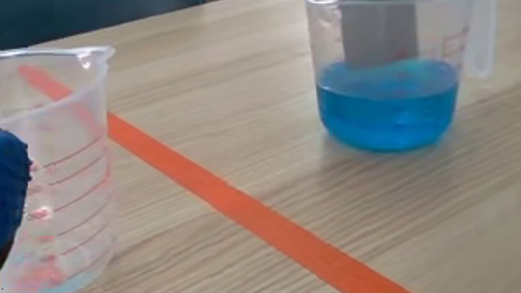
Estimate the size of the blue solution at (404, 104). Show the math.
True span ≈ 7.3 cm
Opposite edges: (318, 104), (454, 104)
Apparent span = 454 − 318 = 136 px
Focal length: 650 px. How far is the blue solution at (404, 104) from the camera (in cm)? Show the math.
Depth = focal length × true span ÷ apparent span = 650 × 7.3 ÷ 136 = 34.9 cm
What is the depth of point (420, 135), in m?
0.348
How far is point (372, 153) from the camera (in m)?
0.361
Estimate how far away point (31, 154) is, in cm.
22.2
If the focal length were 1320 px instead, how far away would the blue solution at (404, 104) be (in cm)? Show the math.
Depth = focal length × true span ÷ apparent span = 1320 × 7.3 ÷ 136 = 70.9 cm
